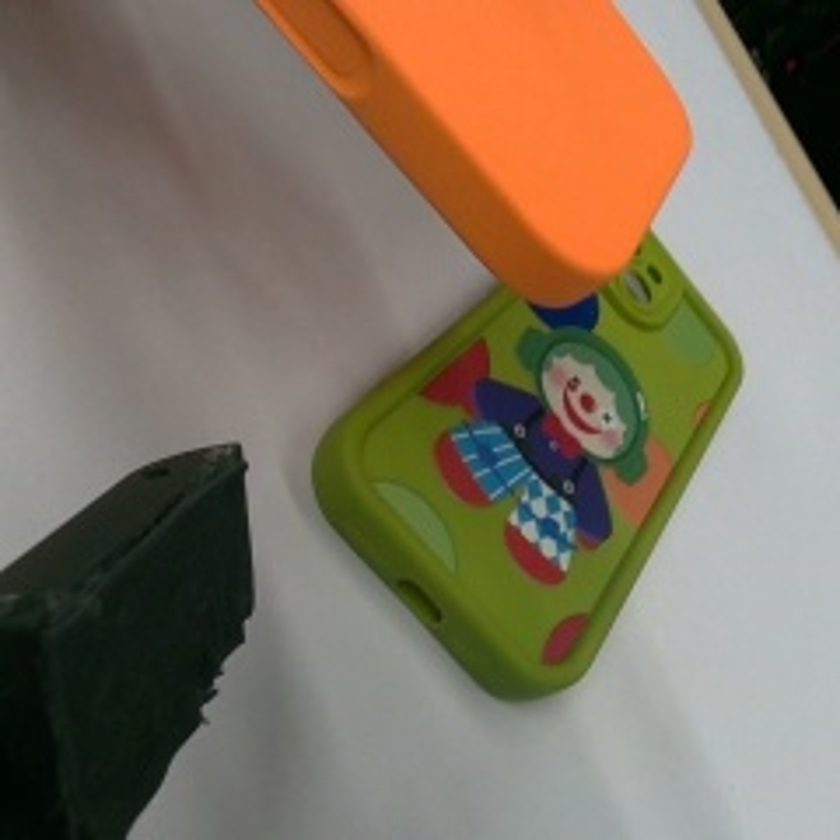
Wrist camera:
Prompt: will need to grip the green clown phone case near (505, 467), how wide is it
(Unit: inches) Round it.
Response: I'd say 3 inches.

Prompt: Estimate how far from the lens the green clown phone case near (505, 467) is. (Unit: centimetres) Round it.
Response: Roughly 17 centimetres.

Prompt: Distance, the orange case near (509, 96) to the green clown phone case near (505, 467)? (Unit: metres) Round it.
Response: About 0.09 metres apart.

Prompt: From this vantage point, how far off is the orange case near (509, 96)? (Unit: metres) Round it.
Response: It's roughly 0.11 metres from the lens.

